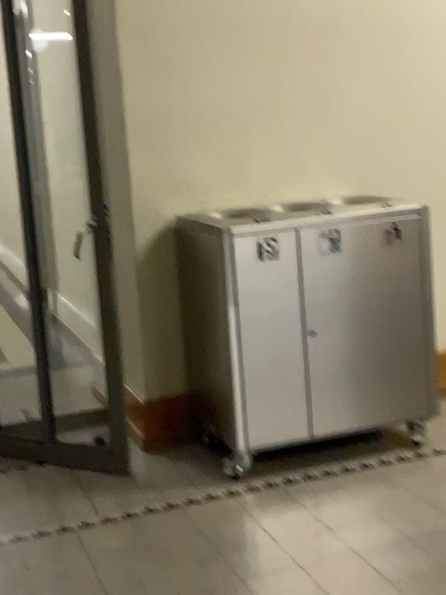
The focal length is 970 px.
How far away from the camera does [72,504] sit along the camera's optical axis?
375 cm

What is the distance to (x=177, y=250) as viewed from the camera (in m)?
4.19

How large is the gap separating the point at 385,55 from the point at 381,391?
156 centimetres

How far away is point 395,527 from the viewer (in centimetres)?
336

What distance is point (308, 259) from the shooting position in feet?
12.4

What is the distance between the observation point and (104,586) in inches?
122

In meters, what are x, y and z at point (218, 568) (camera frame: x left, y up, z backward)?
(0.02, -0.86, -3.17)

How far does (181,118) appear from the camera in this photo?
414 centimetres

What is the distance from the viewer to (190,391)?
4.36 m

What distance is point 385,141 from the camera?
177 inches

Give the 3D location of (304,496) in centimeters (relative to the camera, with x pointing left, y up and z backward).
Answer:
(-30, -74, -369)

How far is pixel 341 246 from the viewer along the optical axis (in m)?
3.81

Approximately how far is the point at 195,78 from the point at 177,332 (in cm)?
112

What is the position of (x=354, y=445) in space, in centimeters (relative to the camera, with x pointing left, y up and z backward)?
(-54, -61, -408)
